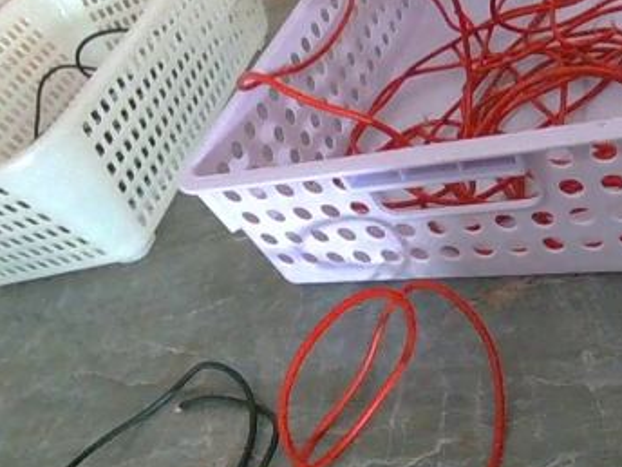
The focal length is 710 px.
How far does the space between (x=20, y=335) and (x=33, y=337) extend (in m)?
0.02

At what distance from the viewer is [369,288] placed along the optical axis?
0.34m

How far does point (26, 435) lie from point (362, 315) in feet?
0.66

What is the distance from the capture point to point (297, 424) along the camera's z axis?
30.0cm

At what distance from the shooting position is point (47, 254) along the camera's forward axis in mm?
463

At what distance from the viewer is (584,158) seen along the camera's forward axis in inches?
8.72

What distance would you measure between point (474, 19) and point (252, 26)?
202 millimetres

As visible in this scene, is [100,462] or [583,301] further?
[100,462]

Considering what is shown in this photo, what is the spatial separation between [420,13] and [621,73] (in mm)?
189

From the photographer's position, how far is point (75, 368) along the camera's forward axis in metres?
0.41

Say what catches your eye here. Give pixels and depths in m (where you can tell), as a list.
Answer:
- lilac basket (583,201): 0.240 m
- black cable (111,435)

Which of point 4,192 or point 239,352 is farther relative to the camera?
point 4,192

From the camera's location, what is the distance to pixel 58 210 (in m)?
0.41

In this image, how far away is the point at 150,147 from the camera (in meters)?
0.46

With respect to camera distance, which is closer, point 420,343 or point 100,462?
point 420,343

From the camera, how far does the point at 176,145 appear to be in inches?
19.21

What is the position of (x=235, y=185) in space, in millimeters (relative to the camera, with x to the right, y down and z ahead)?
(-29, -19, 295)

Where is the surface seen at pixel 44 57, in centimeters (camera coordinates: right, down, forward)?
(-23.7, -15.8, 68.4)
